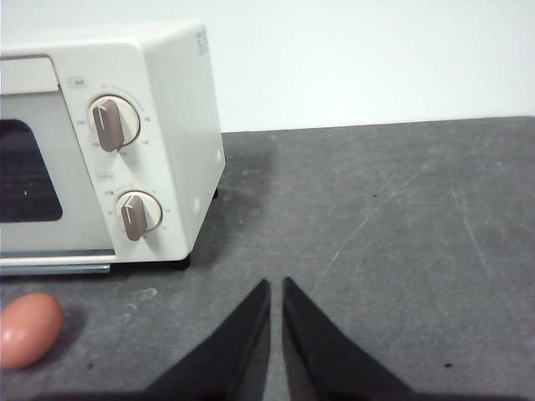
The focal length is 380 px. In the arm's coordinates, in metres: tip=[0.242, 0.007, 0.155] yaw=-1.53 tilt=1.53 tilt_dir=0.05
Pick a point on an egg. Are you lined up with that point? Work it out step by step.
Egg: pixel (32, 319)
Where the gripper would land if lowered vertically: below the picture
Error right in the picture ≈ -0.186 m
Error up in the picture ≈ 0.112 m
Picture right, in the arm's axes = (cos(yaw), sin(yaw)) = (cos(-1.53), sin(-1.53)) = (0.041, -0.999)
Picture up, in the arm's axes = (-sin(yaw), cos(yaw)) = (0.999, 0.041)
Move = error right · picture right + error up · picture up = -0.186 · (0.041, -0.999) + 0.112 · (0.999, 0.041) = (0.104, 0.190) m
Goal = tip + move = (0.242, 0.007) + (0.104, 0.190) = (0.346, 0.197) m
Length of the move = √(0.104² + 0.190²) = 0.217 m
Lined up (within 0.02 m)? 0.217 ≥ 0.02, so no
